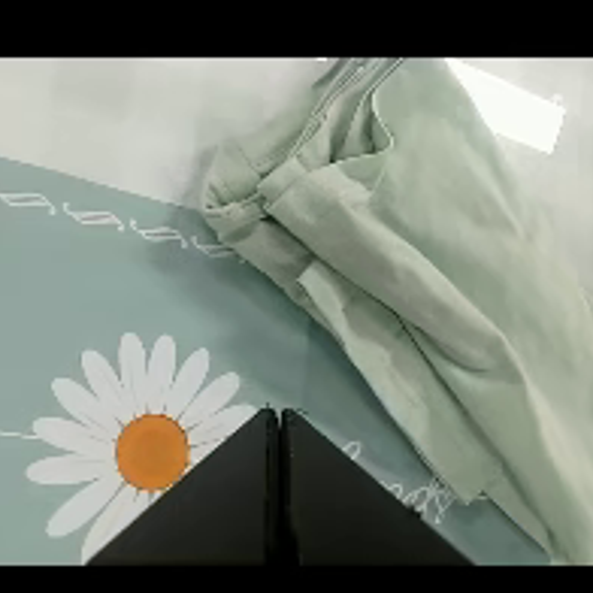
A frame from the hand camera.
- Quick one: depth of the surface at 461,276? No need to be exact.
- Approx. 17 in.
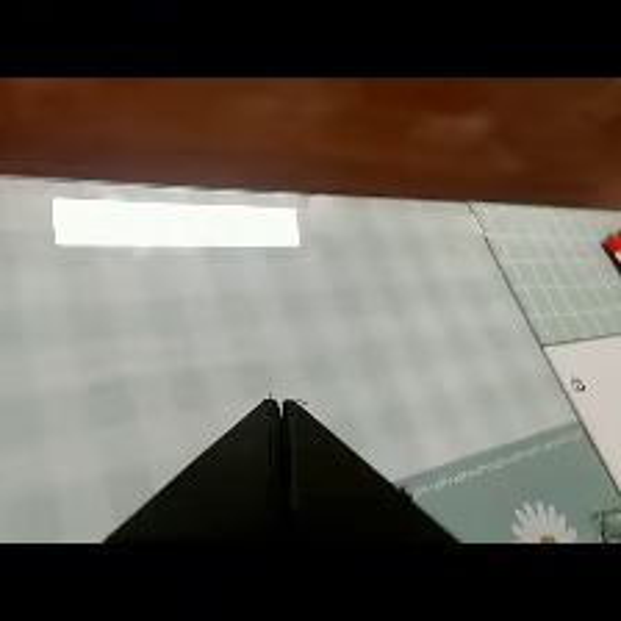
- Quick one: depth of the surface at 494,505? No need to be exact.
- Approx. 29 in.
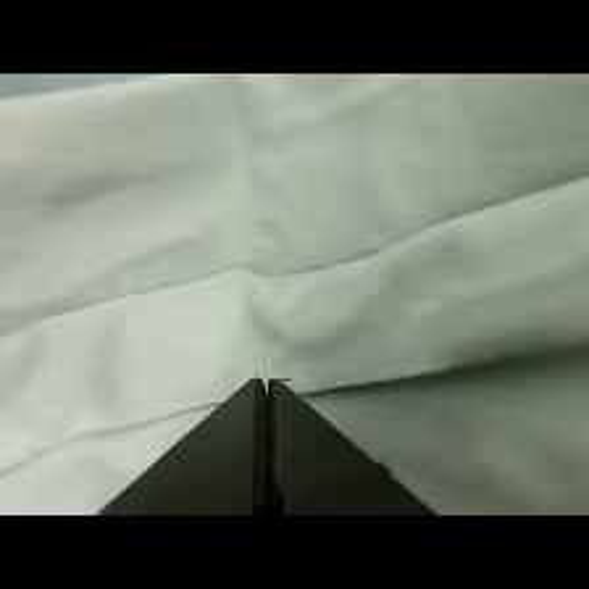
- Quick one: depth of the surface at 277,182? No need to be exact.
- Approx. 9 in.
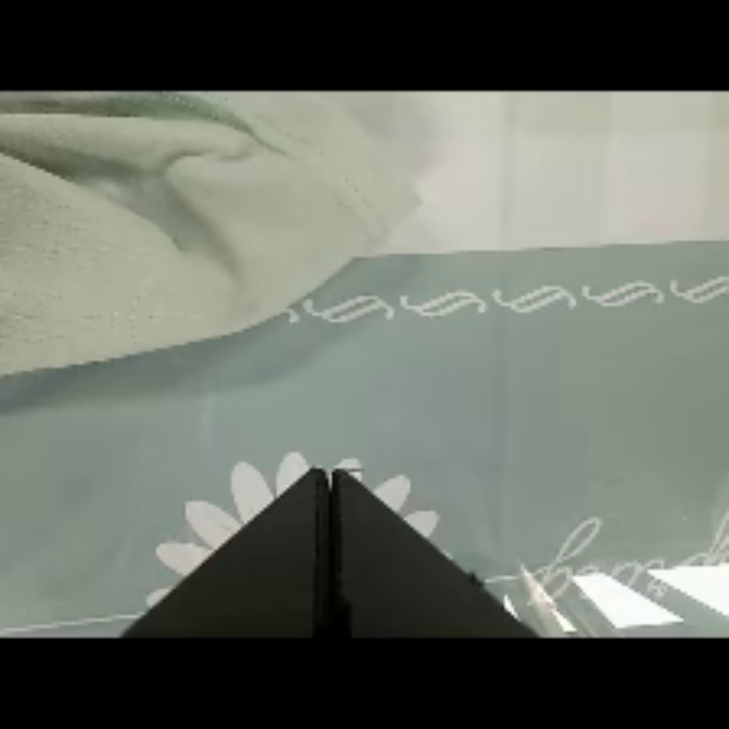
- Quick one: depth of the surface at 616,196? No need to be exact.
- Approx. 11 in.
